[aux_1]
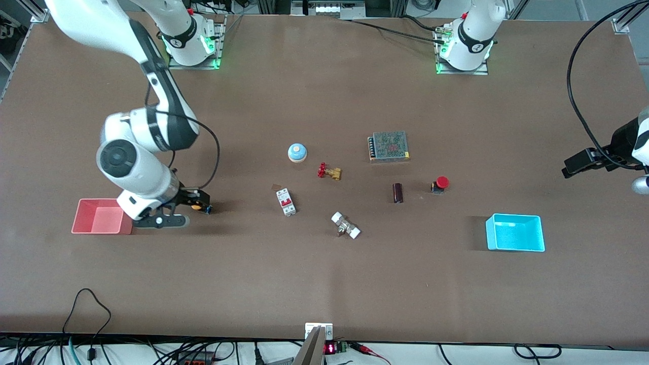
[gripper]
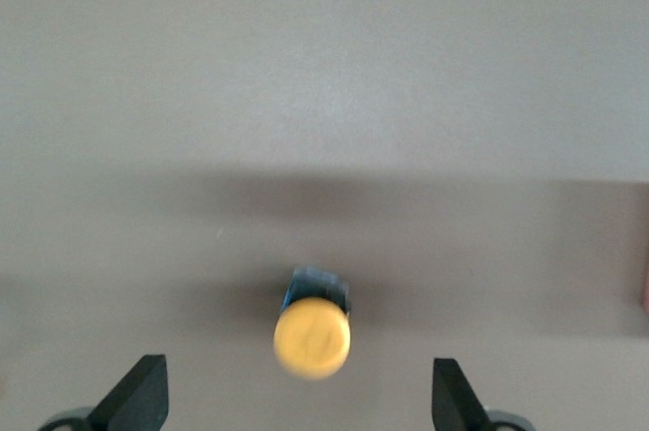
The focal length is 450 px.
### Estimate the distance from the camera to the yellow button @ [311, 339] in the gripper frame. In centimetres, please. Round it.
~23 centimeters

